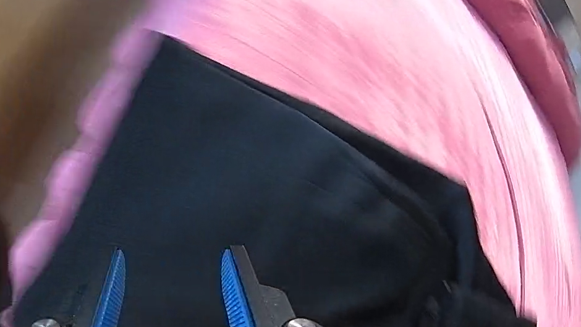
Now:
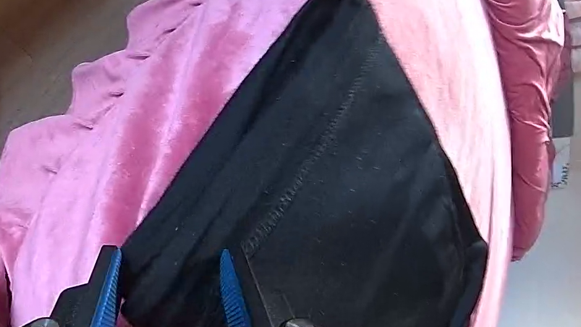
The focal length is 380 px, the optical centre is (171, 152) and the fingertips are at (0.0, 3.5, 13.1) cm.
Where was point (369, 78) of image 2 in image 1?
[213, 108]
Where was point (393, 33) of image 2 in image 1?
[260, 44]
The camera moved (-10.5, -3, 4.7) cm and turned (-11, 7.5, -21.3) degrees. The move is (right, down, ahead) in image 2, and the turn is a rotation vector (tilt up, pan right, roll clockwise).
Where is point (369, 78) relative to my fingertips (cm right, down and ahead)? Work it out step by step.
Match in image 1: (213, 108)
Lens distortion: too large to triangulate
Estimated depth: about 18.7 cm
Right of the camera: about 11.0 cm
Down from the camera: about -4.1 cm
From the fingertips = (right, down, depth) - fingertips = (11.0, -4.1, 18.7) - (0.0, 3.5, 13.1) = (11.0, -7.6, 5.6) cm
Between the fingers? no
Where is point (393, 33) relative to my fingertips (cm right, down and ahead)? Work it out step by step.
Match in image 1: (260, 44)
Lens distortion: too large to triangulate
Estimated depth: about 26.3 cm
Right of the camera: about 18.3 cm
Down from the camera: about -9.8 cm
From the fingertips = (right, down, depth) - fingertips = (18.3, -9.8, 26.3) - (0.0, 3.5, 13.1) = (18.3, -13.3, 13.2) cm
Between the fingers? no
